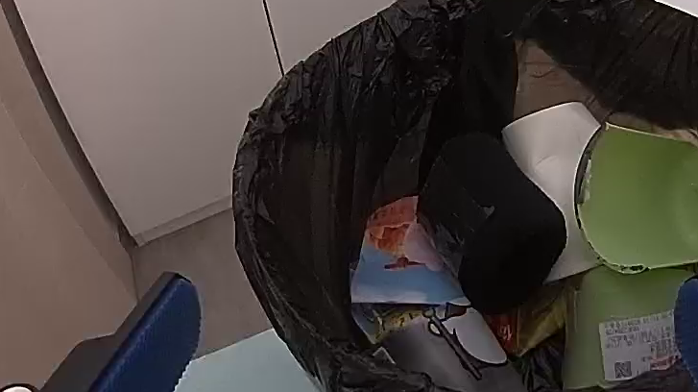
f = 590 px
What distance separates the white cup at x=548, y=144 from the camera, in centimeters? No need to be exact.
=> approx. 31 cm
